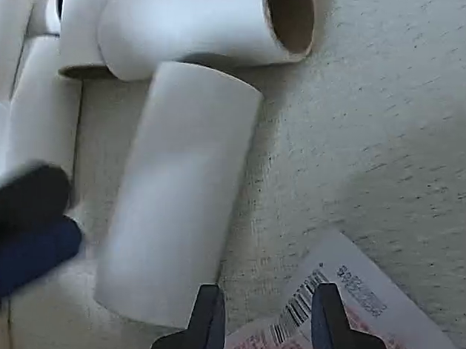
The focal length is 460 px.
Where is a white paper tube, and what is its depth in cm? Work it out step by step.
Position in the image: (181, 177)
Edge pixels: (140, 321), (217, 71)
Size in pixels = sqrt((217 - 140)^2 + (321 - 71)^2) = 262 px
Actual size: about 10.3 cm
Distance = focal length * actual size / size in pixels = 460 * 10.3 / 262 = 18.1 cm
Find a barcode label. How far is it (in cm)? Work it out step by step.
Position in the image: (297, 311)
Edge pixels: (277, 343), (322, 272)
Size in pixels = sqrt((322 - 277)^2 + (343 - 272)^2) = 84 px
Actual size: about 3.0 cm
Distance = focal length * actual size / size in pixels = 460 * 3.0 / 84 = 16.4 cm
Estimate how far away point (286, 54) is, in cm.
17.2
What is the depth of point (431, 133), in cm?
15.4
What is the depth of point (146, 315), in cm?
17.1
